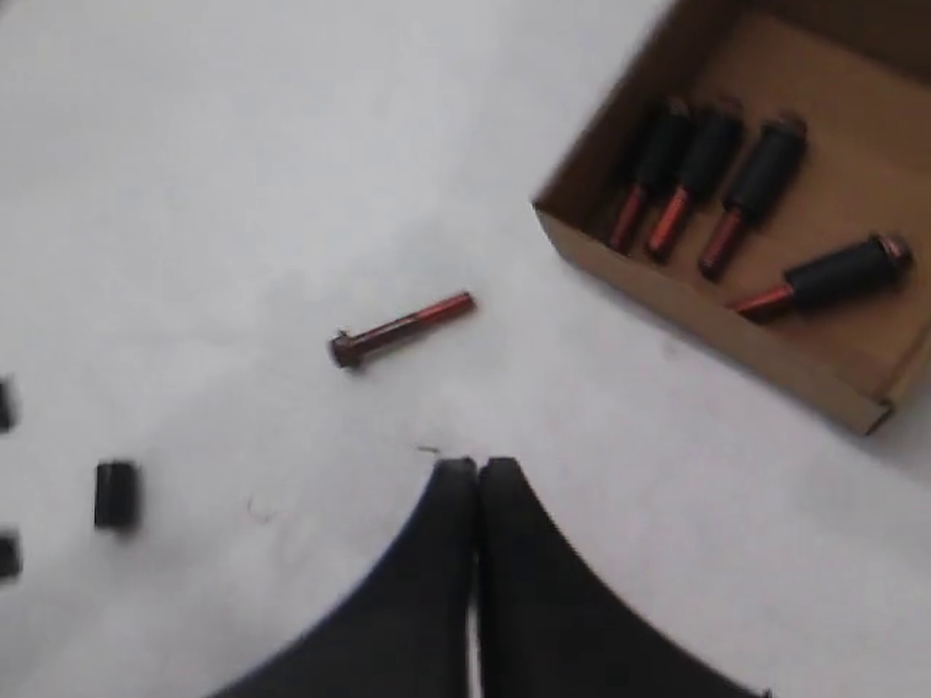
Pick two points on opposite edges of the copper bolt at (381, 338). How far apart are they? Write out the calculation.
Actual size ≈ 7.0 cm
Opposite edges: (332, 355), (473, 308)
Apparent size = sqrt((473 - 332)^2 + (355 - 308)^2) = 149 px
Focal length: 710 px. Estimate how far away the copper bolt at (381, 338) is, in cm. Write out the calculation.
Distance = focal length * actual size / apparent size = 710 * 7.0 / 149 = 33.4 cm
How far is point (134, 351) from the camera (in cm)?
37.5
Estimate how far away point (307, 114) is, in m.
0.385
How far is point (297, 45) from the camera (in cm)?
39.8
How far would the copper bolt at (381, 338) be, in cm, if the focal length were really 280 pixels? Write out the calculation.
Distance = focal length * actual size / apparent size = 280 * 7.0 / 149 = 13.2 cm
